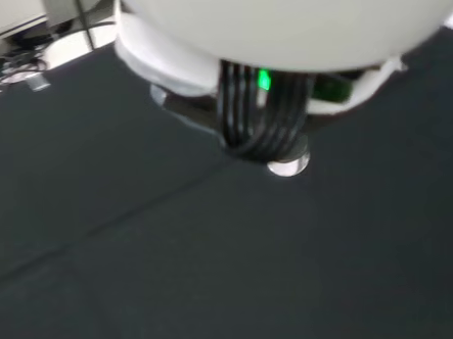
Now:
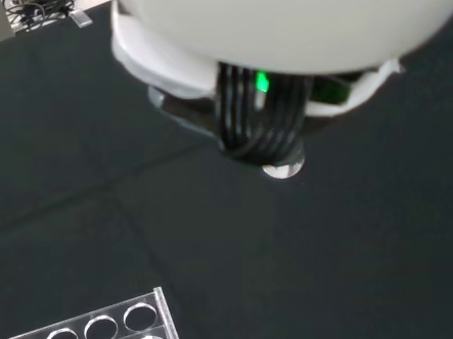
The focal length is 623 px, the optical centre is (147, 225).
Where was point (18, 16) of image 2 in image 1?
out of view
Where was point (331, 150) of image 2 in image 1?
[271, 206]
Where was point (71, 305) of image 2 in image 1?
out of view
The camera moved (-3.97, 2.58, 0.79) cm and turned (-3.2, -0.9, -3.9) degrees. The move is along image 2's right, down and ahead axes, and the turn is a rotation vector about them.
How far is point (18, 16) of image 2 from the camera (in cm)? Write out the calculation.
In image 1: out of view, so can't triangulate
Estimated depth ≈ 238.8 cm
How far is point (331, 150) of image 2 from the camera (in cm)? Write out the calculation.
In image 1: (271, 206)
Lens distortion: small
With the camera's turn undone = (271, 206) rotated by (3.2, 0.9, 3.9) degrees = (284, 180)
Shift in x = 284 - 331 = -47 px
Pixels from centre = 284 - 147 = 137 px
Depth = (focal length * move right - pixels from centre * move ahead) / shift = (623 * (-3.97) - 137 * 0.79) / (-47) = (-2473.31 - 108.23) / (-47) = -2581.54 / (-47) = 54.9 cm
